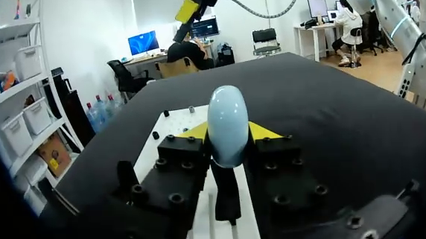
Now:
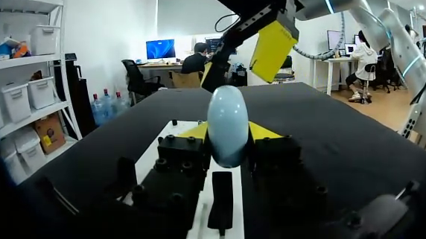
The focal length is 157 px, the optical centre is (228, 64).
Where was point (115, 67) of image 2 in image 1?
[102, 71]
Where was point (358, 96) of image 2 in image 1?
[347, 60]
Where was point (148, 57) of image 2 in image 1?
[132, 53]
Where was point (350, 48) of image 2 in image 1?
[333, 14]
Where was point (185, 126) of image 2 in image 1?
[176, 116]
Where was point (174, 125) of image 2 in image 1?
[166, 116]
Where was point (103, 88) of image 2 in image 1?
[94, 95]
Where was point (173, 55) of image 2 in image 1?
[157, 46]
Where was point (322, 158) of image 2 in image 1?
[323, 127]
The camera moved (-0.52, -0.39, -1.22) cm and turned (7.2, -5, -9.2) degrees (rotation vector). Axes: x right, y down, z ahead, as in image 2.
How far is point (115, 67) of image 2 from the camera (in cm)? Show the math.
In image 1: (102, 71)
Lens distortion: too large to triangulate
Depth by eye ~ 202.9 cm
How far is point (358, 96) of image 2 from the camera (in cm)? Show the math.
In image 1: (347, 60)
Lens distortion: too large to triangulate
Depth by eye ~ 197.7 cm
